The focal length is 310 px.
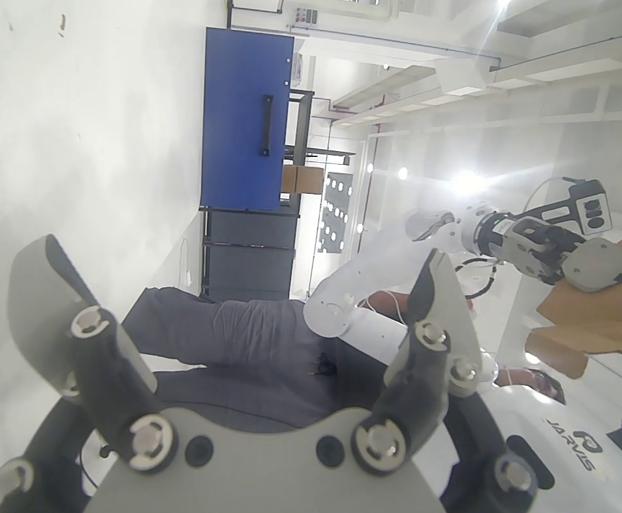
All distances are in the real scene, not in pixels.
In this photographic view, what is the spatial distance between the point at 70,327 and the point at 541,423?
1.788 ft

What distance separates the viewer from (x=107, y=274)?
21.0cm

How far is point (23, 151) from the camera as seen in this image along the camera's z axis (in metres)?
0.112

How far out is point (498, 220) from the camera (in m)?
0.449

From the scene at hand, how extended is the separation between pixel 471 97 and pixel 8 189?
699.2 cm

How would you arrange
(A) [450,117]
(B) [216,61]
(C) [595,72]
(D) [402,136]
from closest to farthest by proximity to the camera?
(B) [216,61] → (C) [595,72] → (A) [450,117] → (D) [402,136]

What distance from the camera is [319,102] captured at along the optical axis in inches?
291.24

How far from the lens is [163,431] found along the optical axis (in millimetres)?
57

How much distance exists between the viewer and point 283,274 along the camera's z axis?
12.142 feet

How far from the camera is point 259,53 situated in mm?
647

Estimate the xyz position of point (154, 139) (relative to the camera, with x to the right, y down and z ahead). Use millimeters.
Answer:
(-163, -122, 299)

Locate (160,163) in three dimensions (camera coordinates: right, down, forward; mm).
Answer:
(-171, -106, 329)

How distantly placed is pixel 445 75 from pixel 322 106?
2.874m

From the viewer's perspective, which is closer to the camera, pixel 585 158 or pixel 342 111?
pixel 585 158

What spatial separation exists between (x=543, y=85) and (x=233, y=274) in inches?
206.61

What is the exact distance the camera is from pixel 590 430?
1.402 ft

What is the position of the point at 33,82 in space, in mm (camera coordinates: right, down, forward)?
(-122, -77, 113)

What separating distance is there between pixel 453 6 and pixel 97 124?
21.980 feet

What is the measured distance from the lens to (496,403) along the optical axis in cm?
48.3

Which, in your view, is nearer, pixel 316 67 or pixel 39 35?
pixel 39 35

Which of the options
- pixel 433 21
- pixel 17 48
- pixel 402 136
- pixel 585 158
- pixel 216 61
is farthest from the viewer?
pixel 402 136

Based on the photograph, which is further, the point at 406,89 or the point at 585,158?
the point at 406,89

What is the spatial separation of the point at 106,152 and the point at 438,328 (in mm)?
221
